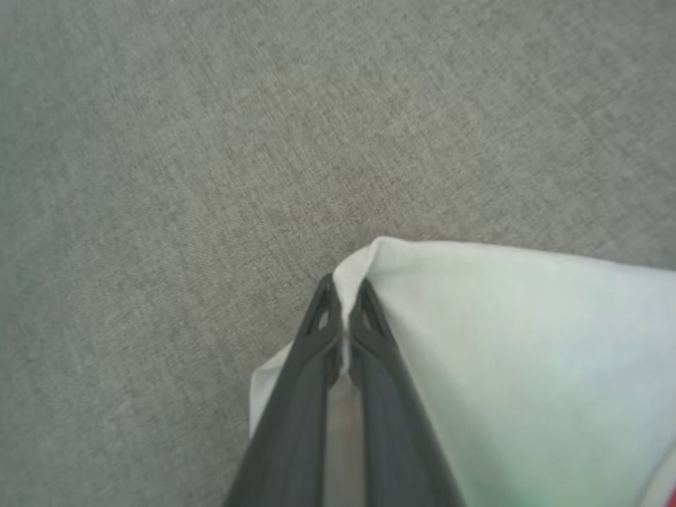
> Depth to the point at (546,174), please. Answer in millimeters.
93 mm
> Work out how far the point at (574,343) is from the camera's viewpoint. Answer in millimeters.
84 mm
> How far into the scene is the point at (265,382), counting from the camera (millimeters)?
96 mm
> From where the camera stands, is the point at (153,294) or the point at (510,453) closer?
the point at (510,453)
> Range to the point at (17,373) (millimeters)?
112 mm
> So how far away from us is the point at (291,337) in this picture (millimeters)?
96 mm
